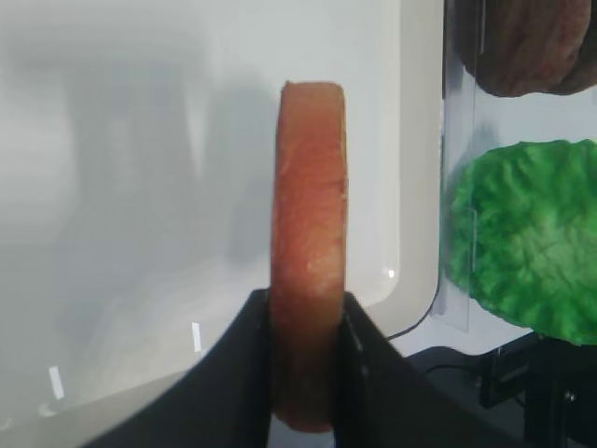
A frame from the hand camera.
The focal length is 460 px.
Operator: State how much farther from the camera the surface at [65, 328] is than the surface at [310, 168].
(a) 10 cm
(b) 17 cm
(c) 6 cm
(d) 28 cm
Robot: a
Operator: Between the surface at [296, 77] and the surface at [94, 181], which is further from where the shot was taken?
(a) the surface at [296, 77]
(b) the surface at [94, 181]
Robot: a
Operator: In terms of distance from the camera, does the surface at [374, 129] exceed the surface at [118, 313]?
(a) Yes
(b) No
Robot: a
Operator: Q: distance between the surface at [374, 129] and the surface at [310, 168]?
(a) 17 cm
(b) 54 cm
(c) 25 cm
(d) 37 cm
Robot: a
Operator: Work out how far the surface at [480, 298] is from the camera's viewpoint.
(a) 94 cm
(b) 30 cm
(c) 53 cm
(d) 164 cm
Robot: b
